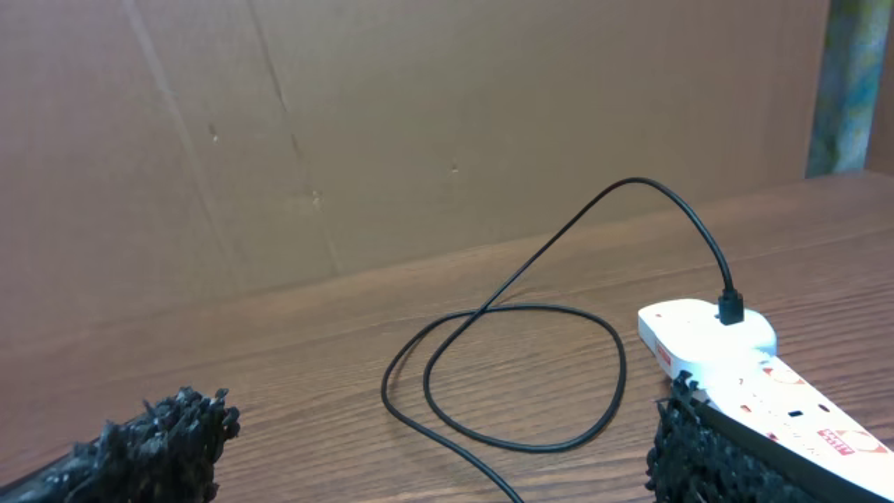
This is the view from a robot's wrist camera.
how far left or right do the fingers have to go to be in line with the connector at x=731, y=305
Round it. Reply in plain English.
Measured sideways from the fingers, the position of the connector at x=731, y=305 is 19 cm to the right.

How much farther forward along the tool axis is the connector at x=731, y=305 than the fingertips? Round it. Reply in plain English.
The approach depth from the fingertips to the connector at x=731, y=305 is about 18 cm.

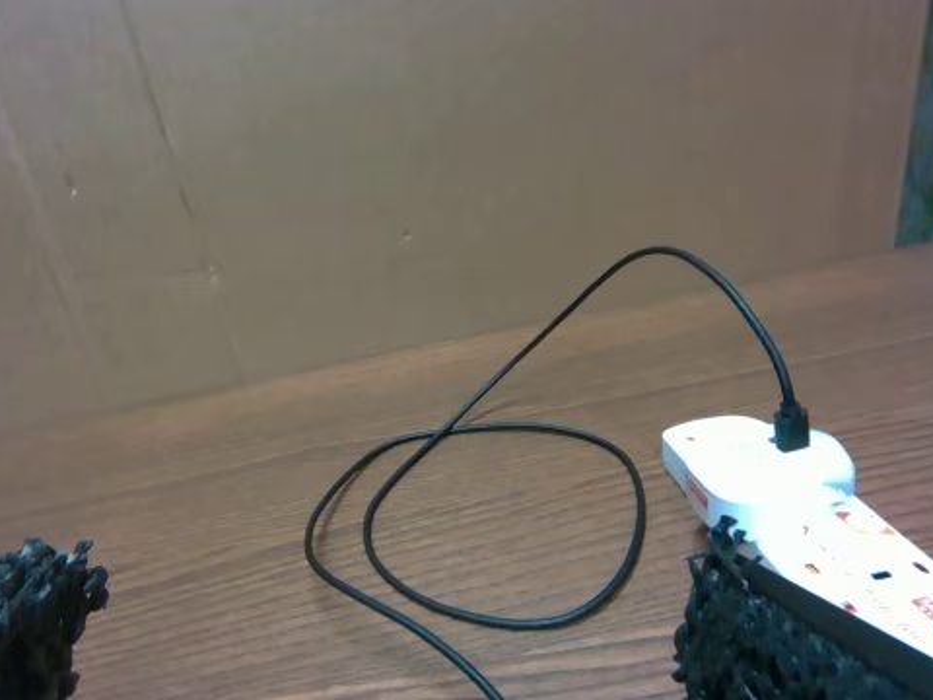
how far left or right do the fingers have to go to be in line with the connector at x=792, y=426
Round it. Reply in plain English.
Measured sideways from the fingers, the position of the connector at x=792, y=426 is 19 cm to the right.

How much farther forward along the tool axis is the connector at x=792, y=426 than the fingertips? Round it. Reply in plain English.
The approach depth from the fingertips to the connector at x=792, y=426 is about 18 cm.

